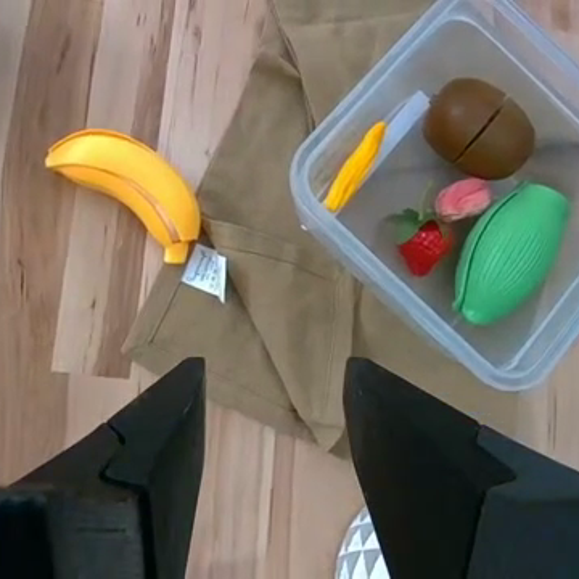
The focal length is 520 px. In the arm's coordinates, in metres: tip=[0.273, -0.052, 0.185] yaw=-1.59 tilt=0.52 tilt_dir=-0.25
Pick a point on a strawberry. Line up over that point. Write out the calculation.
Strawberry: at (423, 246)
Going straight down, the gripper lands at: (211, 380)
Error right in the image ≈ 0.122 m
Error up in the image ≈ 0.075 m
Image right, in the arm's axes = (cos(yaw), sin(yaw)) = (cos(-1.59), sin(-1.59)) = (-0.019, -1.000)
Image up, in the arm's axes = (-sin(yaw), cos(yaw)) = (1.000, -0.019)
Move = error right × image right + error up × image up = 0.122 × (-0.019, -1.000) + 0.075 × (1.000, -0.019) = (0.073, -0.123) m
Goal = tip + move = (0.273, -0.052) + (0.073, -0.123) = (0.346, -0.175) m
Length of the move = √(0.073² + (-0.123)²) = 0.143 m
Lined up to begin with (within 0.02 m)? 0.143 ≥ 0.02, so no
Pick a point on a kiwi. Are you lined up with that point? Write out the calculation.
Kiwi: at (483, 127)
Going straight down, the gripper lands at: (211, 380)
Error right in the image ≈ 0.153 m
Error up in the image ≈ 0.142 m
Image right, in the arm's axes = (cos(yaw), sin(yaw)) = (cos(-1.59), sin(-1.59)) = (-0.019, -1.000)
Image up, in the arm's axes = (-sin(yaw), cos(yaw)) = (1.000, -0.019)
Move = error right × image right + error up × image up = 0.153 × (-0.019, -1.000) + 0.142 × (1.000, -0.019) = (0.139, -0.156) m
Goal = tip + move = (0.273, -0.052) + (0.139, -0.156) = (0.412, -0.208) m
Length of the move = √(0.139² + (-0.156)²) = 0.209 m
Lined up (within 0.02 m)? 0.209 ≥ 0.02, so no
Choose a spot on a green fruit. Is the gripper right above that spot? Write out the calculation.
Green fruit: at (509, 254)
Going straight down, the gripper lands at: (211, 380)
Error right in the image ≈ 0.167 m
Error up in the image ≈ 0.069 m
Image right, in the arm's axes = (cos(yaw), sin(yaw)) = (cos(-1.59), sin(-1.59)) = (-0.019, -1.000)
Image up, in the arm's axes = (-sin(yaw), cos(yaw)) = (1.000, -0.019)
Move = error right × image right + error up × image up = 0.167 × (-0.019, -1.000) + 0.069 × (1.000, -0.019) = (0.066, -0.168) m
Goal = tip + move = (0.273, -0.052) + (0.066, -0.168) = (0.339, -0.220) m
Length of the move = √(0.066² + (-0.168)²) = 0.180 m
Lined up (within 0.02 m)? 0.180 ≥ 0.02, so no
